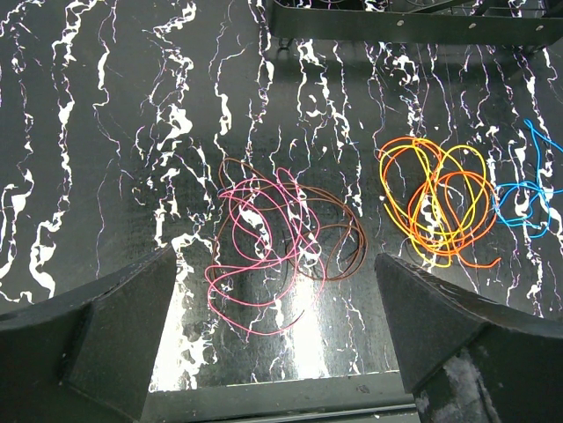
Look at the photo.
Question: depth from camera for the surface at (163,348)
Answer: 348 millimeters from the camera.

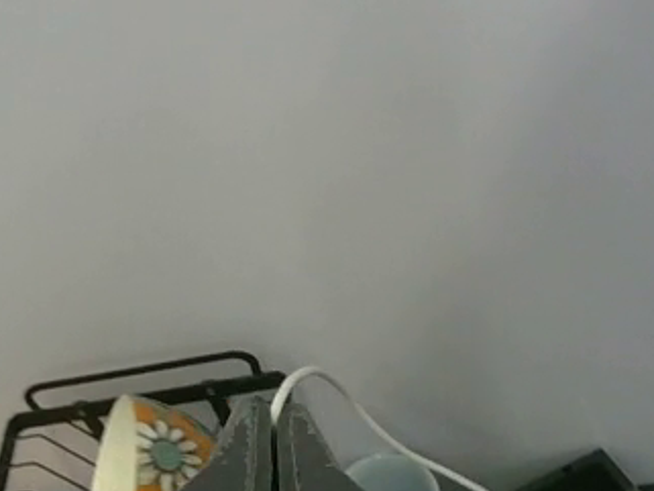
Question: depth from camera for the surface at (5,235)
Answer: 486 millimeters from the camera.

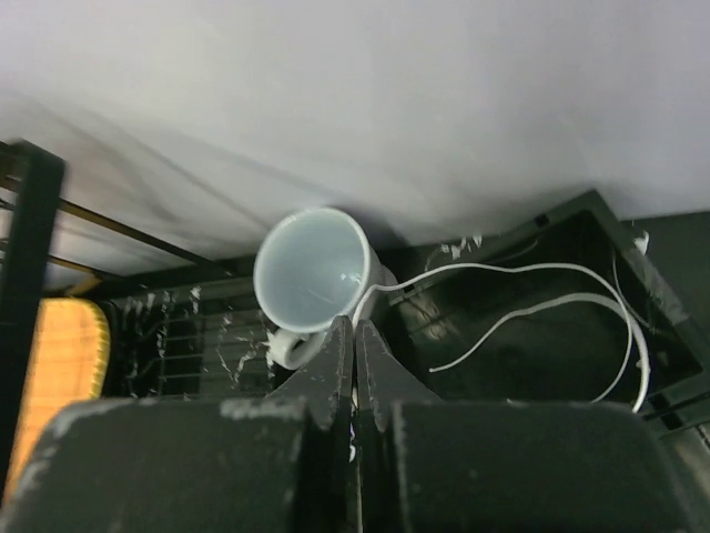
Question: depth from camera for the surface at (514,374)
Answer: 310 millimeters from the camera.

